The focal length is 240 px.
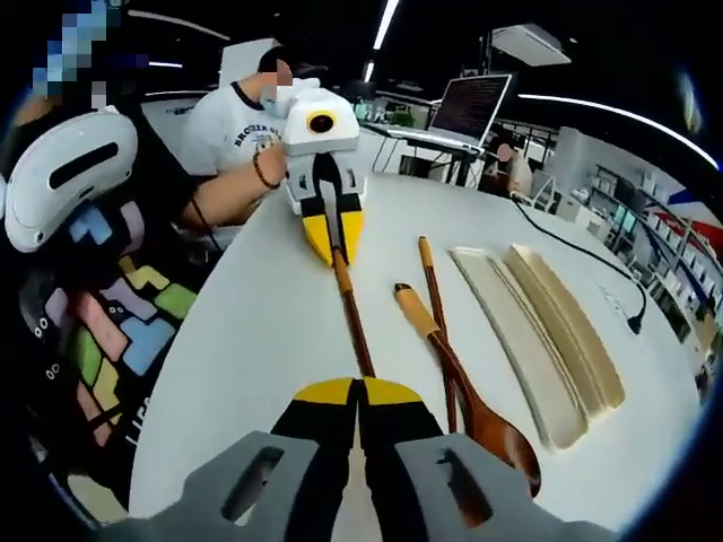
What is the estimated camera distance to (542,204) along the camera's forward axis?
99.79 inches

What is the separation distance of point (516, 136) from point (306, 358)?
539.4 cm

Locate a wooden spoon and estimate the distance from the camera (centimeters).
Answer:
[435, 333], 15.0 centimeters

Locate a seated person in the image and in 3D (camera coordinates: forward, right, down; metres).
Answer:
(243,119), at (0.507, -0.318, -0.420)

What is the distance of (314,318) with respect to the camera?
0.158m

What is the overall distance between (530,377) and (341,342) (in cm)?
14.2

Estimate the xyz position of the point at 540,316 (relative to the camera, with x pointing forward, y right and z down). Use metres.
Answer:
(0.185, 0.183, 0.047)

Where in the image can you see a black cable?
(595, 259)

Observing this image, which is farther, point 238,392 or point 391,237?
point 391,237

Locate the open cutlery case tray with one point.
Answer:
(520, 339)

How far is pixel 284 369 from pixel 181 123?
66.4 cm

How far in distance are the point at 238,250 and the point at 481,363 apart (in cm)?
23.0

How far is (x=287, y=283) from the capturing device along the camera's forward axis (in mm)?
183

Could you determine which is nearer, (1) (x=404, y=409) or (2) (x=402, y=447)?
(2) (x=402, y=447)

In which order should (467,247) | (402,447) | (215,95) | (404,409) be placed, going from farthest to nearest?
1. (215,95)
2. (467,247)
3. (404,409)
4. (402,447)

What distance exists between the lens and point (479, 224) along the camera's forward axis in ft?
1.193

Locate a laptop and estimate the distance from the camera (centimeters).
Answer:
(472, 107), 49.4 centimeters

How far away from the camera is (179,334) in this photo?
0.406 ft

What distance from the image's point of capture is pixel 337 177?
231 mm

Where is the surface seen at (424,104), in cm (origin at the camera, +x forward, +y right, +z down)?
(425.0, 147.8, -372.5)

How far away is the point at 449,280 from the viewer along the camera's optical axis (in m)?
0.216

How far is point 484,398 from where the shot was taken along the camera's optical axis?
0.390ft
